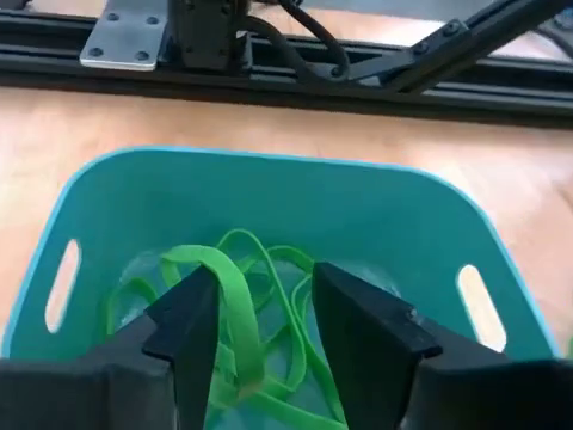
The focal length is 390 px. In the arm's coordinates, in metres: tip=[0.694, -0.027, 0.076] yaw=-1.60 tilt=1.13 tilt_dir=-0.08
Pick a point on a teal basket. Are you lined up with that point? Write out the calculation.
Teal basket: pixel (374, 216)
Spot straight below the gripper: (242, 378)
Offset right in the image: about 0.054 m
Offset up in the image: about 0.056 m
Image right, in the arm's axes = (cos(yaw), sin(yaw)) = (cos(-1.60), sin(-1.60)) = (-0.029, -1.000)
Image up, in the arm's axes = (-sin(yaw), cos(yaw)) = (1.000, -0.029)
Move = offset right * image right + offset up * image up = 0.054 * (-0.029, -1.000) + 0.056 * (1.000, -0.029) = (0.054, -0.056) m
New position = tip + move = (0.694, -0.027) + (0.054, -0.056) = (0.748, -0.083) m
Distance to move = sqrt(0.054^2 + (-0.056)^2) = 0.078 m
Lined up (within 0.02 m)? 0.078 >= 0.02, so no
